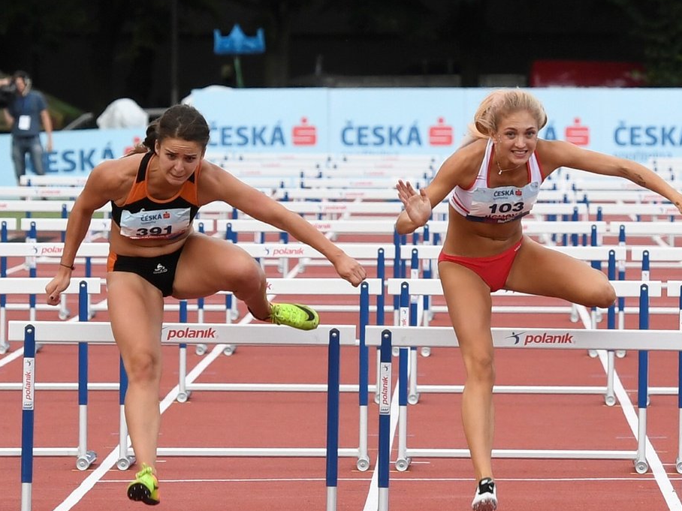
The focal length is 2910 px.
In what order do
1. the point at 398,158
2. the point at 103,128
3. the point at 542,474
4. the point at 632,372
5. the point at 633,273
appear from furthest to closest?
the point at 103,128, the point at 398,158, the point at 633,273, the point at 632,372, the point at 542,474

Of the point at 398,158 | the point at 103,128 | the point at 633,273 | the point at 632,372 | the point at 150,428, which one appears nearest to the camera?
the point at 150,428

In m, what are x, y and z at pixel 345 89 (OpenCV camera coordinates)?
(0.07, -2.69, 47.04)

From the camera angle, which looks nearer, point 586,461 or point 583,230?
point 586,461

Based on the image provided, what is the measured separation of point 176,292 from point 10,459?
3.53 metres

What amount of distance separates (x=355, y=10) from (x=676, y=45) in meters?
9.33

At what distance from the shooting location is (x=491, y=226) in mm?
11953

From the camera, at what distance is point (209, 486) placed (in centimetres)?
1419

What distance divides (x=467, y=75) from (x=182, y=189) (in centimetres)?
6673

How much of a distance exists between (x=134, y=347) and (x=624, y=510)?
316 cm

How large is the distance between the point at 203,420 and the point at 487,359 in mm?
5986

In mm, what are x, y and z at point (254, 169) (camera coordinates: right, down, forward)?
(-1032, -1027, 34880)

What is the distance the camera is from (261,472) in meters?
14.8

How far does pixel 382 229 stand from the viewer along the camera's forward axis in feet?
67.2

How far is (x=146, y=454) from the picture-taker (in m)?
10.7

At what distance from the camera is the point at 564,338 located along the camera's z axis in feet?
36.7

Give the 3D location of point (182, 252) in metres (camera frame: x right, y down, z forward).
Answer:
(-0.65, -0.01, 11.98)

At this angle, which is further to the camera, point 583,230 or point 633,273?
point 633,273

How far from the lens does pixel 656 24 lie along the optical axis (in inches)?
2783

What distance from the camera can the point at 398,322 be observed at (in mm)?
15710

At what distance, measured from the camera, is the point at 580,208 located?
23.6 metres

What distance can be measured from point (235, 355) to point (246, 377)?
187 centimetres

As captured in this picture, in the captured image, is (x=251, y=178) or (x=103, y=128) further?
(x=103, y=128)
